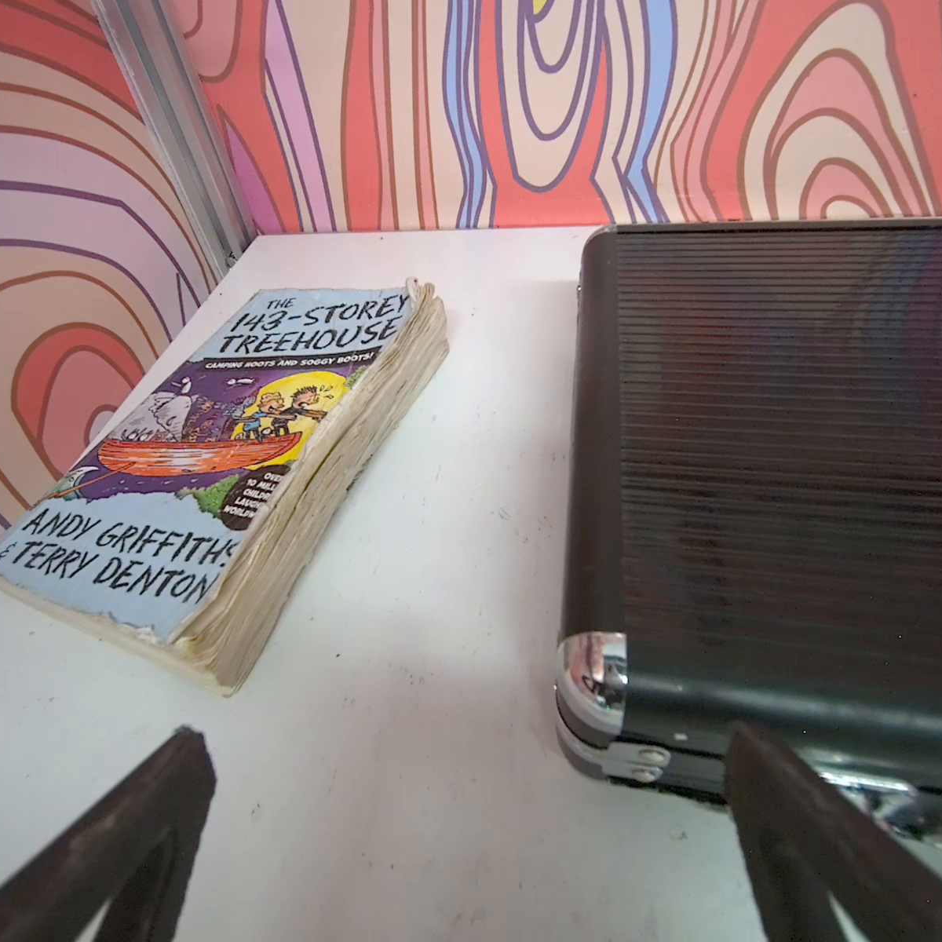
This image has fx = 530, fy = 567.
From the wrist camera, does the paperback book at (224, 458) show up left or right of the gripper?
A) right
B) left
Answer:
B) left
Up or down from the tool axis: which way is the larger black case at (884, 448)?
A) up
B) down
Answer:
A) up
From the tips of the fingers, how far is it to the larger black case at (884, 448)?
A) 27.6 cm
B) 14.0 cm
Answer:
B) 14.0 cm
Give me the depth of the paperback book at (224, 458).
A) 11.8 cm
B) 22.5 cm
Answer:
B) 22.5 cm
